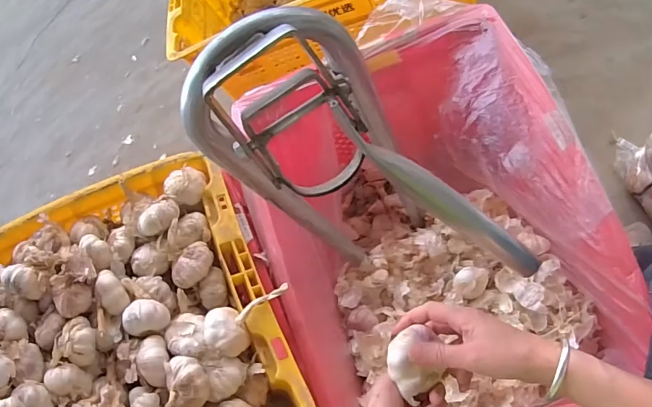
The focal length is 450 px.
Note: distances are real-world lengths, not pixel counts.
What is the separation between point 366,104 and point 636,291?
0.372 meters

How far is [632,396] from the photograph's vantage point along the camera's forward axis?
0.261m

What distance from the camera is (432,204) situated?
0.306m

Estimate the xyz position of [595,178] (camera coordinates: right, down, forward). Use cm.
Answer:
(32.2, -4.3, 47.1)

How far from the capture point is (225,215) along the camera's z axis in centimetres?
55.8

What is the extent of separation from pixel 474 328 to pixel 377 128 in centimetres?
20.5

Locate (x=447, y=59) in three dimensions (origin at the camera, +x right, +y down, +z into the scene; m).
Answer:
(0.173, -0.222, 0.629)

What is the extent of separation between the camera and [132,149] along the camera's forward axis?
1175 mm

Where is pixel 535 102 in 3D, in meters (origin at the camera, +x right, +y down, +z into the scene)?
(0.267, -0.144, 0.534)

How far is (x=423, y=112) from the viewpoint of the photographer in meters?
0.722

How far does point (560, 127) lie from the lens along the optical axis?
1.670ft

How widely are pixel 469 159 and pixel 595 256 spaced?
243mm

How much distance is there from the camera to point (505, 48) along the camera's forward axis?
22.39 inches

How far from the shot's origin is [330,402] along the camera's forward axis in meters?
0.477

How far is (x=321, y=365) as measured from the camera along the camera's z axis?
50.8cm

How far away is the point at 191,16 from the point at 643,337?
0.970 metres
